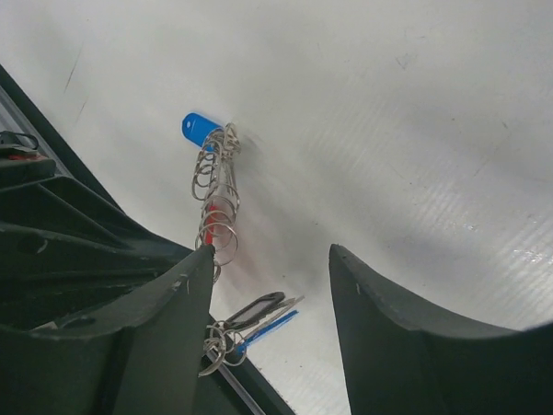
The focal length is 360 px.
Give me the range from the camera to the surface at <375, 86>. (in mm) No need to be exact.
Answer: ~223 mm
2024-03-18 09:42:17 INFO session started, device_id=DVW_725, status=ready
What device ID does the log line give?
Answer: The device ID in the log line is DVW_725.
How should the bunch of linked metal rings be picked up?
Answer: Grip one ring firmly and lift slowly
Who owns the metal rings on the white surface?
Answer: The photo can't show who owns them.
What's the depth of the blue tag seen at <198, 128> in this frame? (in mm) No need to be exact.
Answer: ~291 mm
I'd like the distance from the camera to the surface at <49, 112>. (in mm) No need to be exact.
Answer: ~409 mm
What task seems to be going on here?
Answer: A gripper seems to be reaching to pick up or move tagged metal rings on a white surface.
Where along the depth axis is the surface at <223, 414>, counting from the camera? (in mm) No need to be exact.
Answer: ~278 mm
